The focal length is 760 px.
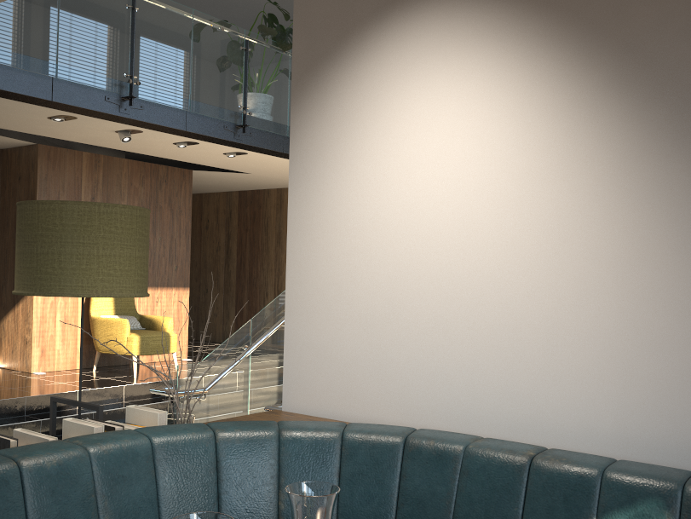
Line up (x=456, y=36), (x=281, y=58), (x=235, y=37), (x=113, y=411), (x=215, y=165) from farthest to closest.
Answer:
(x=215, y=165) > (x=281, y=58) > (x=235, y=37) > (x=113, y=411) > (x=456, y=36)

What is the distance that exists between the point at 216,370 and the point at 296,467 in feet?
13.2

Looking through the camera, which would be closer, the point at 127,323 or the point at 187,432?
the point at 187,432

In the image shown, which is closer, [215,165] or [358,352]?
[358,352]

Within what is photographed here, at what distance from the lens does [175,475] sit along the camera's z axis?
1.88 metres

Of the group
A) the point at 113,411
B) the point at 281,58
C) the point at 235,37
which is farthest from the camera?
the point at 281,58

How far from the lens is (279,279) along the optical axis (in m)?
12.6

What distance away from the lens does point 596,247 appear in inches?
74.1

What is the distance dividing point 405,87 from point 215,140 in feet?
20.5

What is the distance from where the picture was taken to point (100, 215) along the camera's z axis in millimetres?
2379

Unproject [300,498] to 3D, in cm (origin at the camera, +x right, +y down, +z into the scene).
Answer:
(-8, 41, 130)

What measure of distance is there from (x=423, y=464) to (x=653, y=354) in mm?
624

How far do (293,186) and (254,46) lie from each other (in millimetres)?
6394

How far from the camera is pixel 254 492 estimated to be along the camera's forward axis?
6.38 feet

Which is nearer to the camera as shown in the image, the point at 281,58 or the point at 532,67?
the point at 532,67

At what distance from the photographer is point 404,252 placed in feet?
7.31

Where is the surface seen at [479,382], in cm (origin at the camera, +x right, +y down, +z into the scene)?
(37, 34, 206)

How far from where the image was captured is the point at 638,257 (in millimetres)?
1821

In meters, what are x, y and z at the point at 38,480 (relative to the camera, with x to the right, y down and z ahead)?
(-0.66, 0.48, 1.63)

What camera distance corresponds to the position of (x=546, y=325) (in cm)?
195

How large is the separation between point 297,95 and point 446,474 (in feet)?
4.30

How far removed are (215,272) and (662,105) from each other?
39.9 feet

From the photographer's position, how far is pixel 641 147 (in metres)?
1.83
